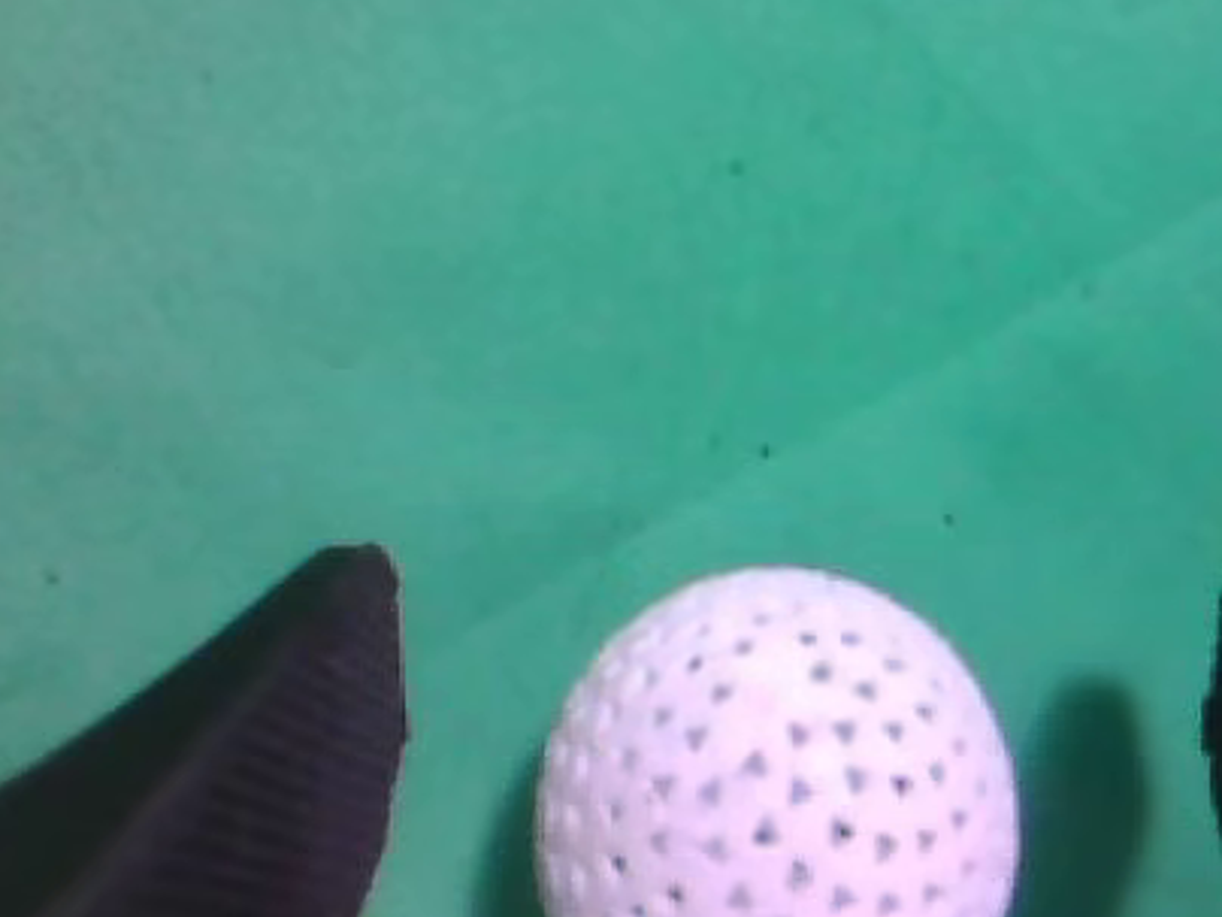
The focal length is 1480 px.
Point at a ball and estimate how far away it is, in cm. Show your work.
Pixel: (781, 821)
Endpoints: (536, 808), (1014, 808)
Size in the image = 1014 - 536 = 478 px
Actual size ~ 3.9 cm
Distance from the camera = focal length * actual size / size in the image = 1480 * 3.9 / 478 = 12.1 cm
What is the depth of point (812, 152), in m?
0.151
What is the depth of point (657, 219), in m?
0.151
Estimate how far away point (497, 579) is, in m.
0.151
